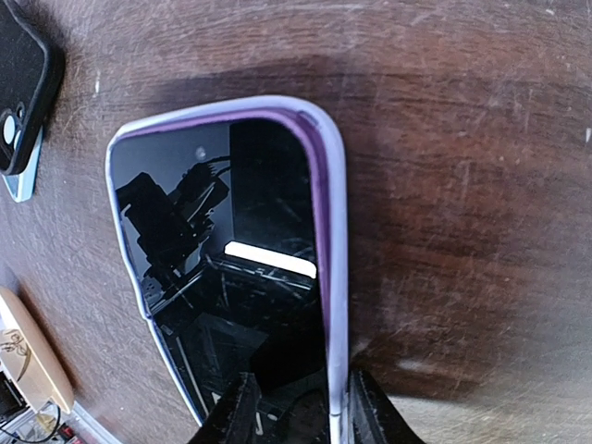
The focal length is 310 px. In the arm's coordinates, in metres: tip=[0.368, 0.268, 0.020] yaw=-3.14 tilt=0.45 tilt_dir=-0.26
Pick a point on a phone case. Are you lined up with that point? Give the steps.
Phone case: at (307, 120)
Spot straight below the gripper: (305, 387)
Gap right in the image ≈ 0.003 m
Gap up in the image ≈ 0.081 m
Image right, in the arm's axes = (cos(yaw), sin(yaw)) = (cos(-3.14), sin(-3.14)) = (-1.000, -0.002)
Image up, in the arm's axes = (-sin(yaw), cos(yaw)) = (0.002, -1.000)
Move = gap right × image right + gap up × image up = 0.003 × (-1.000, -0.002) + 0.081 × (0.002, -1.000) = (-0.003, -0.081) m
New position = tip + move = (0.368, 0.268) + (-0.003, -0.081) = (0.365, 0.187) m
Distance to move = √((-0.003)² + (-0.081)²) = 0.081 m
Lined up (within 0.02 m)? 0.081 ≥ 0.02, so no
